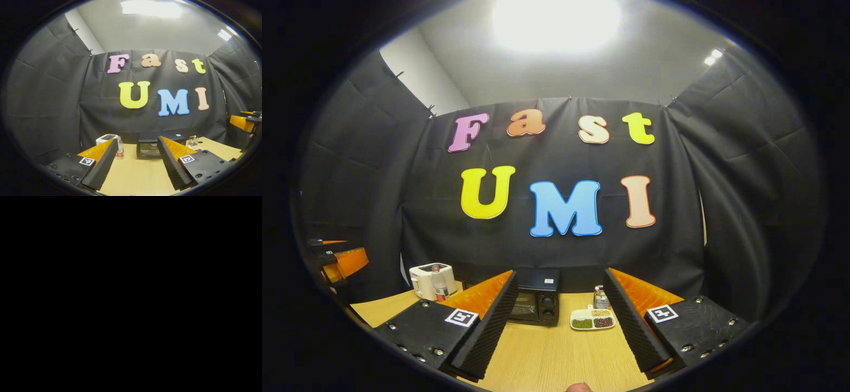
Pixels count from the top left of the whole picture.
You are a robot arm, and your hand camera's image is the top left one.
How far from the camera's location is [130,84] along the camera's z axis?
1007 mm

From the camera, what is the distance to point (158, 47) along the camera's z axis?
6.527ft

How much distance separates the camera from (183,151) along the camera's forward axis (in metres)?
0.076

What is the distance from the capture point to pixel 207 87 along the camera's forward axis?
0.845 metres

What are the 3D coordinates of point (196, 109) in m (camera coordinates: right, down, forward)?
(0.753, 0.153, 0.800)

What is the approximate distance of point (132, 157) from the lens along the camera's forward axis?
533mm

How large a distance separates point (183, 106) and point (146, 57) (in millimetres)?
915

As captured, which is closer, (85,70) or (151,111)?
(151,111)

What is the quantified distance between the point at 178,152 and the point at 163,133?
0.653 metres

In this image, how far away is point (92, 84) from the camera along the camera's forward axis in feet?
3.456

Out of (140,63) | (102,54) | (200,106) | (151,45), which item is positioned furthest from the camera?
(151,45)

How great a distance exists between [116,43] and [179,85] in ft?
7.540

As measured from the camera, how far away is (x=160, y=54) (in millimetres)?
1128

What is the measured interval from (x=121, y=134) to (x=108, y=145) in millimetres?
838

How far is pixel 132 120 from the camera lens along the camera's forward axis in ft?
2.915

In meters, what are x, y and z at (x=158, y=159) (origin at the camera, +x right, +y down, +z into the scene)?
(0.194, 0.511, 0.467)

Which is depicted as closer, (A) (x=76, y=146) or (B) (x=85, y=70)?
(A) (x=76, y=146)
